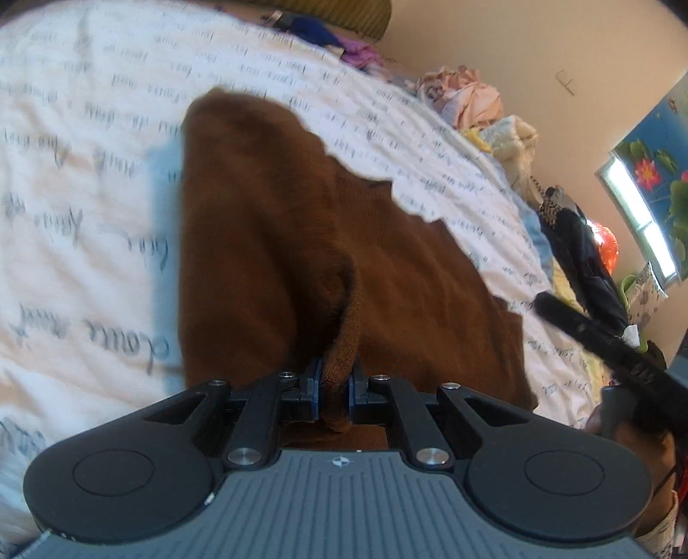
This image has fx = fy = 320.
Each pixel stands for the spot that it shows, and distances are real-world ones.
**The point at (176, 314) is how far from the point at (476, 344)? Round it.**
Roughly 25 cm

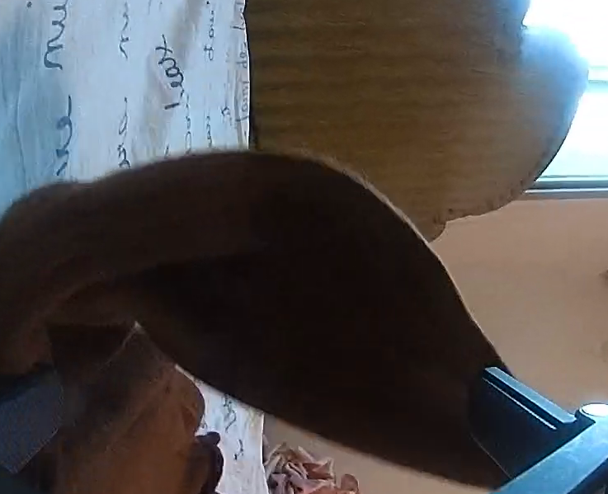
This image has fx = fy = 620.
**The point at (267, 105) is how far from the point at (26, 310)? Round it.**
Roughly 124 cm

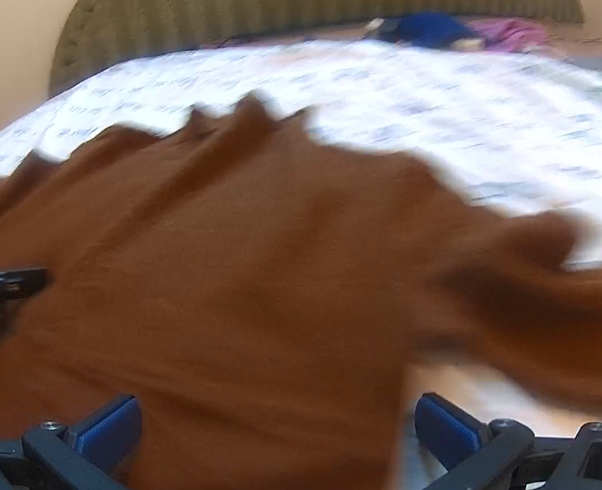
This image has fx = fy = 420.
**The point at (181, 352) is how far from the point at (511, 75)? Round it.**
Roughly 46 cm

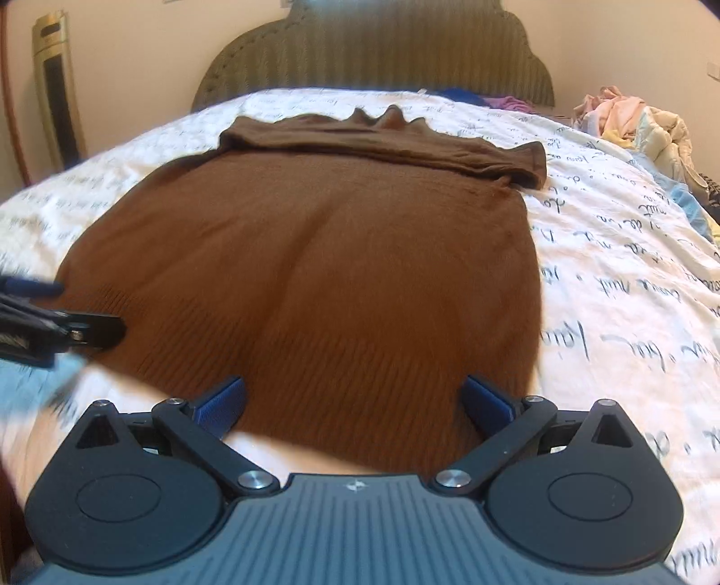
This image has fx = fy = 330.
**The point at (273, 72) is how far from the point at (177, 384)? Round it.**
Roughly 129 cm

